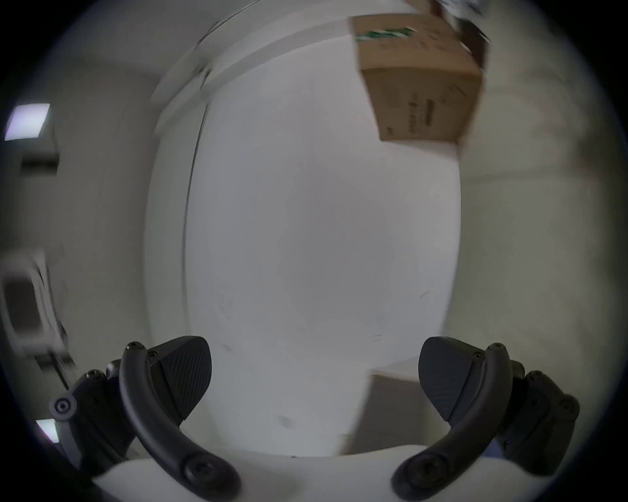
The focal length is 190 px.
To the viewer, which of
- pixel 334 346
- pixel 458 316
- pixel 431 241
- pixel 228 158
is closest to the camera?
pixel 458 316

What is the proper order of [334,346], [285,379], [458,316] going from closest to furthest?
[458,316] → [334,346] → [285,379]

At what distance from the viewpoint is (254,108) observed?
55.99 inches

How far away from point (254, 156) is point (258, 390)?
2.26 m

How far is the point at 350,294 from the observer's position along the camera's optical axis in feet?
3.74

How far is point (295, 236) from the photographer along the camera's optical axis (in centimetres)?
128.7

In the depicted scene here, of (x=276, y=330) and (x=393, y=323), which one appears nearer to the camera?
(x=393, y=323)

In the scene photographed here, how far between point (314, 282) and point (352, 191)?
0.64 meters

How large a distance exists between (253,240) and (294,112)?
1123mm

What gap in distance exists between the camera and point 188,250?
190.1 centimetres

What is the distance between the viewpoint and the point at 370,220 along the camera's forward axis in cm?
107.7

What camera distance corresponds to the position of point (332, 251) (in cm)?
118.1

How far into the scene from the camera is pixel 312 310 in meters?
1.25

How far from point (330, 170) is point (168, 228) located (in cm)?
242.3

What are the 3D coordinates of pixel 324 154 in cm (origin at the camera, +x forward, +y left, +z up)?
(117.8, -7.2, 68.0)

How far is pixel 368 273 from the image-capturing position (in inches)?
43.01

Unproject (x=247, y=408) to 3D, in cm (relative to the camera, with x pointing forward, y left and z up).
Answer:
(162.9, 81.4, -190.0)

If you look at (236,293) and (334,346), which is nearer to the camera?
(334,346)

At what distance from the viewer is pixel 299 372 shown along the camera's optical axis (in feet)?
4.29

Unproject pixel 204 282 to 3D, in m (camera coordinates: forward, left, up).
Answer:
(1.768, 1.183, -0.332)

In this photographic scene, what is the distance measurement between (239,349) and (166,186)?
105.26 inches

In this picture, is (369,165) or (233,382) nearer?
(369,165)

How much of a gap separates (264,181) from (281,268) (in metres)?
0.71
